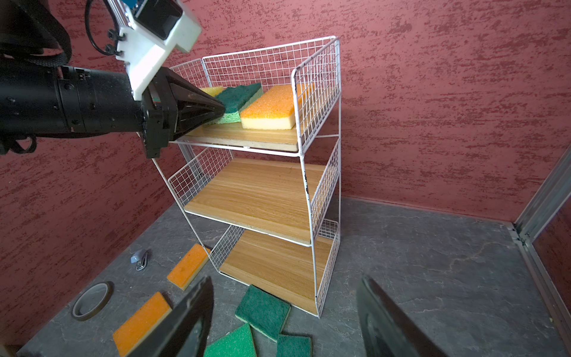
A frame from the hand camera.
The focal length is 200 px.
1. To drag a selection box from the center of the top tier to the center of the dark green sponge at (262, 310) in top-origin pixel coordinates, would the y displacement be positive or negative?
positive
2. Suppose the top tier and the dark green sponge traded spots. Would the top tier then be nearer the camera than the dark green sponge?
no
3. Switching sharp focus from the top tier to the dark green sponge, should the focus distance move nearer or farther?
farther
